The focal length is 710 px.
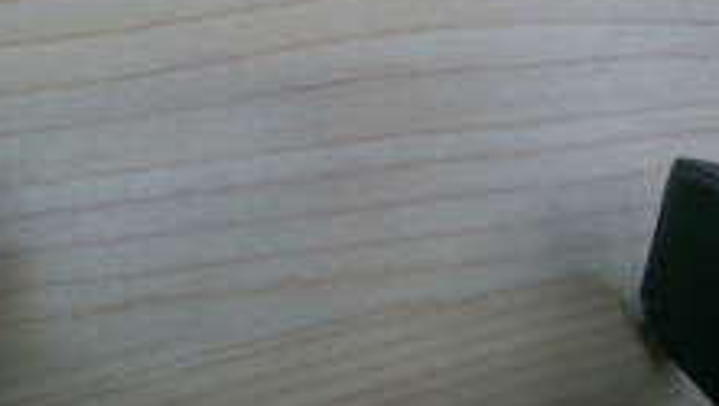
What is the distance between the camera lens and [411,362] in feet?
0.327

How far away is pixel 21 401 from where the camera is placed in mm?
89

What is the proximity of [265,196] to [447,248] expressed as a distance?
0.091 feet

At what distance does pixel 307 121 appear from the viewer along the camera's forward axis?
0.363 ft

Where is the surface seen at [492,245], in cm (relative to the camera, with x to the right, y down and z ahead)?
(1.9, 0.6, 10.8)

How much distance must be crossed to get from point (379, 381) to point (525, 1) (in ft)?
0.230

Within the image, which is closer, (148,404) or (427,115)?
(148,404)

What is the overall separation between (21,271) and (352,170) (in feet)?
0.167

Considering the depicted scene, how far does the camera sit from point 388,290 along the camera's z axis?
10.3 centimetres

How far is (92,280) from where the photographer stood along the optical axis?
3.78 inches

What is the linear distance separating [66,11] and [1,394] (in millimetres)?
62

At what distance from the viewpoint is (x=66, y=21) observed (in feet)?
0.361

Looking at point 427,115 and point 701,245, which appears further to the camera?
point 427,115

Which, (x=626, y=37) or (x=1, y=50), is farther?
(x=626, y=37)

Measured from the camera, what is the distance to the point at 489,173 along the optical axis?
0.369 ft

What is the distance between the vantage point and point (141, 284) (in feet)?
0.318

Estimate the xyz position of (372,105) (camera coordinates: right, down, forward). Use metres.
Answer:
(0.002, -0.016, 0.114)

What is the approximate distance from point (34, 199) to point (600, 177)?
0.282 ft

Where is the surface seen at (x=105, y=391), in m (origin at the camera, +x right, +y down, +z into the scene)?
(-0.034, 0.025, 0.091)

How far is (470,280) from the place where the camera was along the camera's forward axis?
10.6cm
